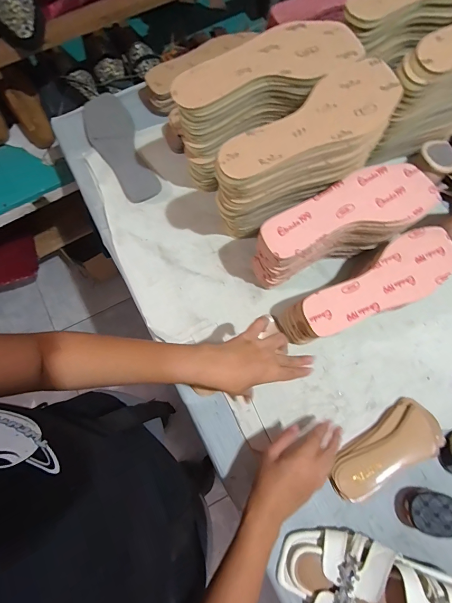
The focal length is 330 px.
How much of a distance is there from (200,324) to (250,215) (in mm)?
183

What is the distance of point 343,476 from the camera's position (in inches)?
17.67

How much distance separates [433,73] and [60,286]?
134.3 centimetres

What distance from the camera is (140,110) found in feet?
2.148

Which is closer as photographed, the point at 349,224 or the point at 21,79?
the point at 349,224

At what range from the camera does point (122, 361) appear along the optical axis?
13.72 inches

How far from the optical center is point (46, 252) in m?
1.172

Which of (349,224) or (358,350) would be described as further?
(358,350)

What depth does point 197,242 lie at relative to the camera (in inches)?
22.26

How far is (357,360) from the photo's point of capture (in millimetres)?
509

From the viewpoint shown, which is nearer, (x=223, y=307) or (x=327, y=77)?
(x=327, y=77)

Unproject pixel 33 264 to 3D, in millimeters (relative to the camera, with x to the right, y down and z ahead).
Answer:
(-640, -122, 1100)

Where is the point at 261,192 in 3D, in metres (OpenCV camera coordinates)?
(0.045, -0.137, 0.414)

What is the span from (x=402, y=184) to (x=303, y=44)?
215mm

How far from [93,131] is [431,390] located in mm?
722

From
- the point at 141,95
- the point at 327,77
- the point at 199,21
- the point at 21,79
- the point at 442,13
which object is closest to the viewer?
the point at 327,77

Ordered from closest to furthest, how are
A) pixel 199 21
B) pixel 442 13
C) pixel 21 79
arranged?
1. pixel 442 13
2. pixel 21 79
3. pixel 199 21

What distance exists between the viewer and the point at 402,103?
423 millimetres

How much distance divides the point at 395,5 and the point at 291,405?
555 millimetres

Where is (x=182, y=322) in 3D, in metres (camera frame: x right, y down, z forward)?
(-0.068, 0.034, 0.522)

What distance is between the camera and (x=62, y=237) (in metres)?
1.177

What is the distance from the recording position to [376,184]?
1.399 ft

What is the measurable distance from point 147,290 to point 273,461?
311 millimetres
